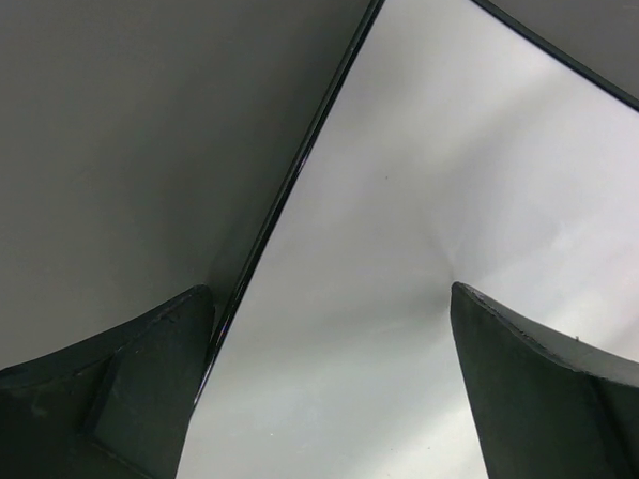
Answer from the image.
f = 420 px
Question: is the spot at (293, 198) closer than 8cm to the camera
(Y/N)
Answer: N

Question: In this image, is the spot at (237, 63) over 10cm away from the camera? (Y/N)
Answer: Y

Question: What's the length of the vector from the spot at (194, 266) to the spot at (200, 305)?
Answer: ~1.9cm

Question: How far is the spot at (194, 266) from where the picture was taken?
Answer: ~14.9cm

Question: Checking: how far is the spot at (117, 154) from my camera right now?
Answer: ~13.8cm

